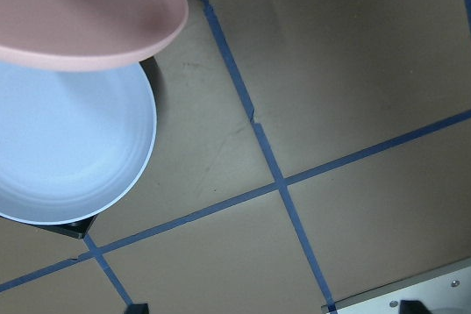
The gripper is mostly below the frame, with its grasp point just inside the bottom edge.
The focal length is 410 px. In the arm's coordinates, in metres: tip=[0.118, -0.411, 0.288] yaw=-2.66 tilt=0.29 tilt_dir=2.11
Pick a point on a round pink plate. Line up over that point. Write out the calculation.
Round pink plate: at (54, 11)
Where the gripper would land: (245, 115)
Error right in the picture ≈ -0.130 m
Error up in the picture ≈ 0.109 m
Picture right, in the arm's axes = (cos(yaw), sin(yaw)) = (cos(-2.66), sin(-2.66)) = (-0.886, -0.463)
Picture up, in the arm's axes = (-sin(yaw), cos(yaw)) = (0.463, -0.886)
Move = error right × picture right + error up × picture up = -0.130 × (-0.886, -0.463) + 0.109 × (0.463, -0.886) = (0.166, -0.036) m
New position = tip + move = (0.118, -0.411) + (0.166, -0.036) = (0.284, -0.447) m
Distance to move = √(0.166² + (-0.036)²) = 0.170 m
Lined up to begin with (within 0.02 m)? 0.170 ≥ 0.02, so no
